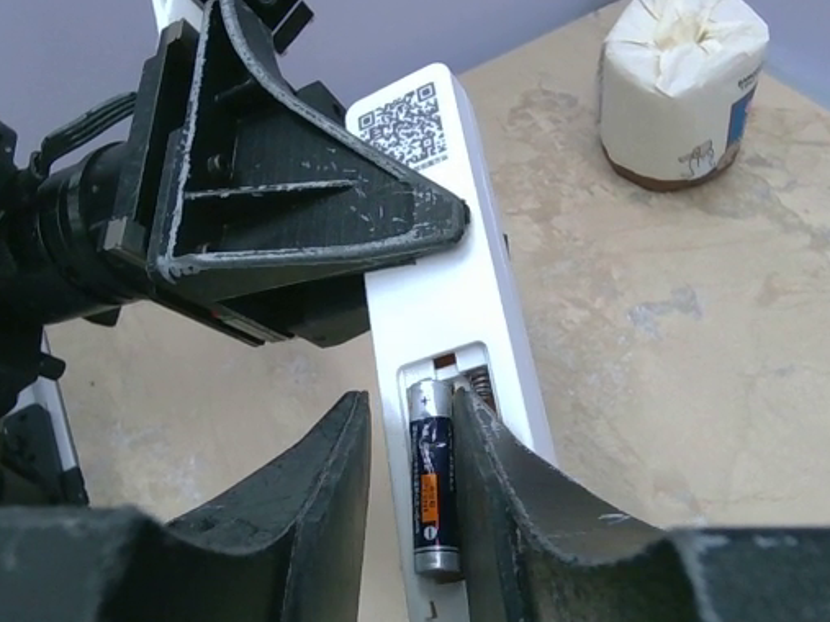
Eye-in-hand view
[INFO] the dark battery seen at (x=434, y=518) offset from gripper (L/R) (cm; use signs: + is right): 0.5
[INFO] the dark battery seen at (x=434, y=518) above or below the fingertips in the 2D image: below
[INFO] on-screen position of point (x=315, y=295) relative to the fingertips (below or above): above
